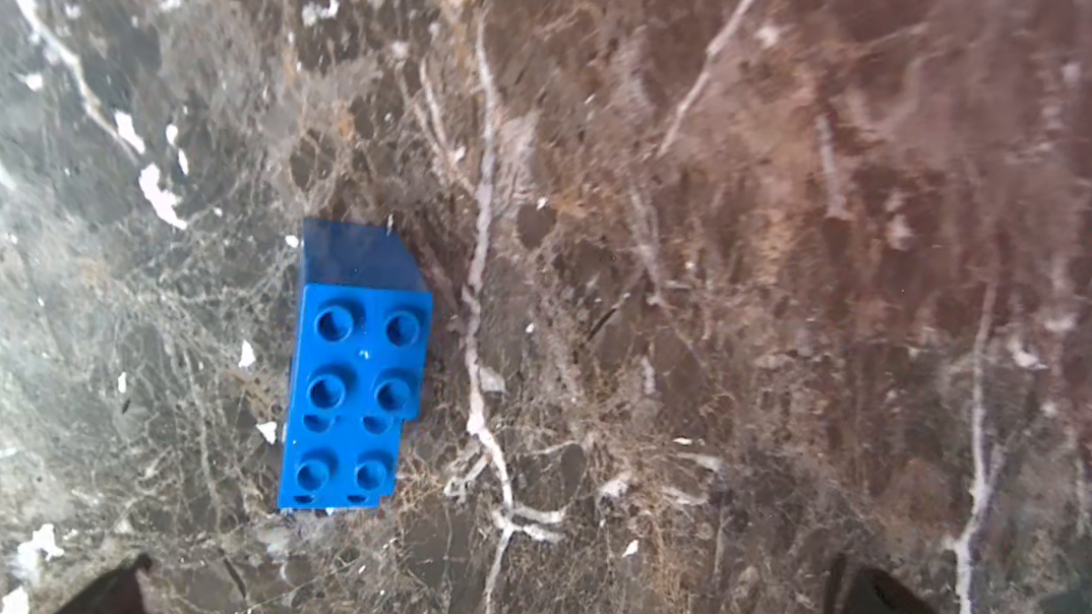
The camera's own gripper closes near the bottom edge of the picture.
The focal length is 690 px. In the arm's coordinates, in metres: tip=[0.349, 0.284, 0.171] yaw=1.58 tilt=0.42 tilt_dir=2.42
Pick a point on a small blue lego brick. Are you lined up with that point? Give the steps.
Small blue lego brick: pixel (364, 294)
Spot straight below the gripper: (399, 372)
Offset right in the image ≈ -0.009 m
Offset up in the image ≈ 0.020 m
Image right, in the arm's axes = (cos(yaw), sin(yaw)) = (cos(1.58), sin(1.58)) = (-0.009, 1.000)
Image up, in the arm's axes = (-sin(yaw), cos(yaw)) = (-1.000, -0.009)
Move = offset right · image right + offset up · image up = -0.009 · (-0.009, 1.000) + 0.020 · (-1.000, -0.009) = (-0.020, -0.009) m
Target = tip + move = (0.349, 0.284) + (-0.020, -0.009) = (0.329, 0.275) m
Distance to move = √((-0.020)² + (-0.009)²) = 0.022 m
Lined up (within 0.02 m)? 0.022 ≥ 0.02, so no
